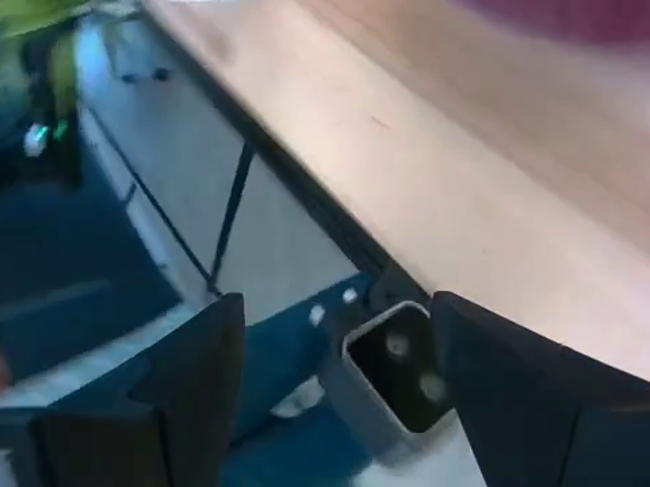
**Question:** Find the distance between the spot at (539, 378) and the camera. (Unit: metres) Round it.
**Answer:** Somewhere near 0.07 metres.

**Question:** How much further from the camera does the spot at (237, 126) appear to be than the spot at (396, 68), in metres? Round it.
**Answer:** It's 0.09 metres farther away.

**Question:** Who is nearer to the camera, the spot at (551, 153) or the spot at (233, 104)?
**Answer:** Closer: the spot at (551, 153)

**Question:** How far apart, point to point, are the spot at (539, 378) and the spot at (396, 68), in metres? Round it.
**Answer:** My estimate is 0.14 metres.

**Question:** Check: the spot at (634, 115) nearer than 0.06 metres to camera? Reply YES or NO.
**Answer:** NO

